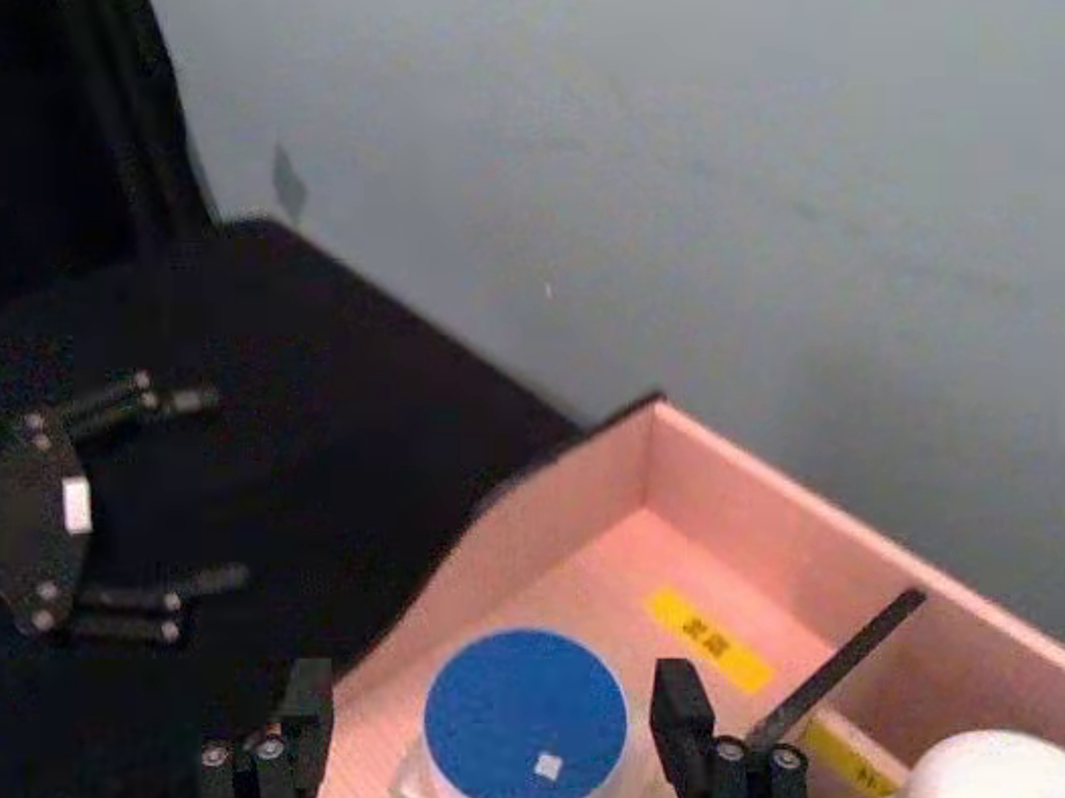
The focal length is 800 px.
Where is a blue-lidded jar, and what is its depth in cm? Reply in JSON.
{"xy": [524, 726], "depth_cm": 20.1}
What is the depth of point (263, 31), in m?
0.599
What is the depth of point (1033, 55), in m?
0.227
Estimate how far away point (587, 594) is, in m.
0.298
